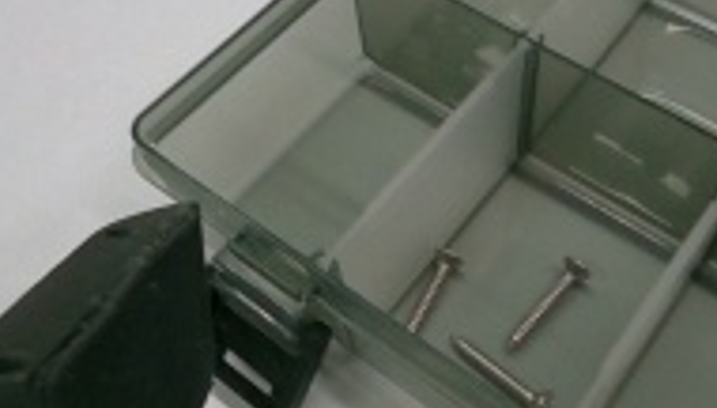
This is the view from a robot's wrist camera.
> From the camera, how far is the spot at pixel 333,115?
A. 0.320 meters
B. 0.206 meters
B
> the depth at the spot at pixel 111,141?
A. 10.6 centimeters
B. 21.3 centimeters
B
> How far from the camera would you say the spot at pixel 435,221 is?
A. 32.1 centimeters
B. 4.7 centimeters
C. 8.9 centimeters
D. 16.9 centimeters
D
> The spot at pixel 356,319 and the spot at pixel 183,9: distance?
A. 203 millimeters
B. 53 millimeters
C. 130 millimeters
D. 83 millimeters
C
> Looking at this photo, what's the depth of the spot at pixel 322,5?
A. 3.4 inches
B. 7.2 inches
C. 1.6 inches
B
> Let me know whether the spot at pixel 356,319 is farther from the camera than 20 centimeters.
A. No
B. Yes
A
